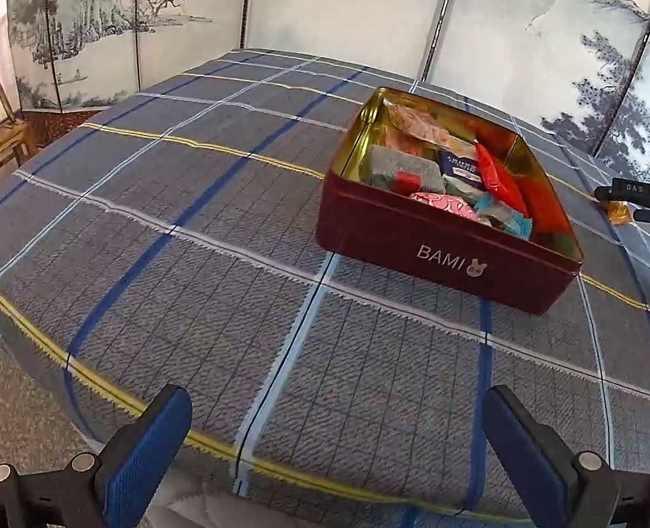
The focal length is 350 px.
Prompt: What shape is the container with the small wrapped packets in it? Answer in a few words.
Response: Rectangular with rounded corners

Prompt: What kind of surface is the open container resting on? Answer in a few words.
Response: A surface covered with plaid cloth

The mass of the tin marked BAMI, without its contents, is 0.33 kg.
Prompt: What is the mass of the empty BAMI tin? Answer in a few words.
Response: 0.33 kg

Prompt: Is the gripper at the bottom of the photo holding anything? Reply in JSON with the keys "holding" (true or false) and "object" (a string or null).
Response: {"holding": false, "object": null}

Prompt: What is the depth value of the dark red tin box at (428, 250)?
Response: 20 cm

